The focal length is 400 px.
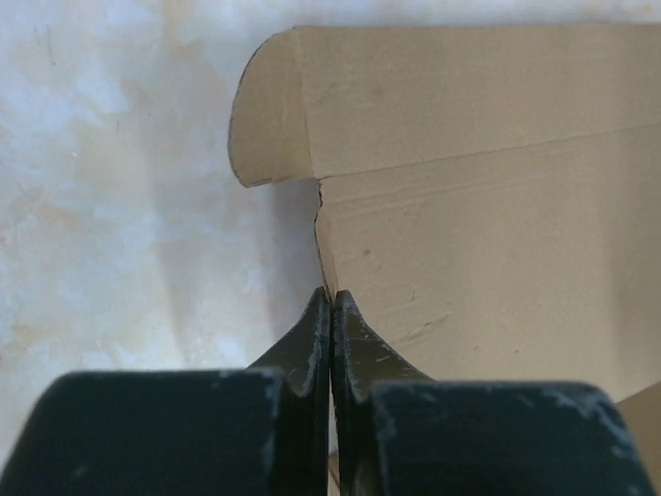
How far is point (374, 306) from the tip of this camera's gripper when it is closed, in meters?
0.043

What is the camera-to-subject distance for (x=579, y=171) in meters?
0.231

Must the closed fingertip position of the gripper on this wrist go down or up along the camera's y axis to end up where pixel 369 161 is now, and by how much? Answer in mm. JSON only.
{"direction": "up", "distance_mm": 58}

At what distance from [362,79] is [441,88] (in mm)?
42

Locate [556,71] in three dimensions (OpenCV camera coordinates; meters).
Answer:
(0.120, -0.097, 0.218)

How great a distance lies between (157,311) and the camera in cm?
20.3

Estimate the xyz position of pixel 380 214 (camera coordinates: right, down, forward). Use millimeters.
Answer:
(21, -16, 185)

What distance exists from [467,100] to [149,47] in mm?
150

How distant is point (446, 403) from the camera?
3.2 cm

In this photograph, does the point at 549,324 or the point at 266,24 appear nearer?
the point at 266,24

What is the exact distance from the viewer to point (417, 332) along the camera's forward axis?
19.9 cm

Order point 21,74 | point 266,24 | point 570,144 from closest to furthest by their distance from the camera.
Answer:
point 21,74, point 266,24, point 570,144

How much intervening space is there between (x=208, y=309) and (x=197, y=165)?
74mm

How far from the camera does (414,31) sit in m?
0.185

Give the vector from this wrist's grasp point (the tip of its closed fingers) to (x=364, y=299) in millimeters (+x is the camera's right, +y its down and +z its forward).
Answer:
(12, 4, 36)

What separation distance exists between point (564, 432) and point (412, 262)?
165mm

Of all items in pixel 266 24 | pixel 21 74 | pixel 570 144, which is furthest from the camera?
pixel 570 144

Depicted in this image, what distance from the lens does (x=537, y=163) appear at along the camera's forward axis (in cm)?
21.9

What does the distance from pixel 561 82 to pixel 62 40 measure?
0.244 meters

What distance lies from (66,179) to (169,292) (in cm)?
6.9

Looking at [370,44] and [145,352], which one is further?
[145,352]

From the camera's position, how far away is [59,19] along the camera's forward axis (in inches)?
6.45

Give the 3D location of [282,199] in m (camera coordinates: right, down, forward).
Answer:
(-0.028, -0.026, 0.215)

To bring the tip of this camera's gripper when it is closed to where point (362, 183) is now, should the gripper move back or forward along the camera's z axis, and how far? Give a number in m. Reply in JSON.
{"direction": "forward", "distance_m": 0.031}

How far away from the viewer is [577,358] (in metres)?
0.244

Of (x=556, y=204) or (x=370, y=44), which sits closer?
(x=370, y=44)

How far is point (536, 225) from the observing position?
8.77 inches
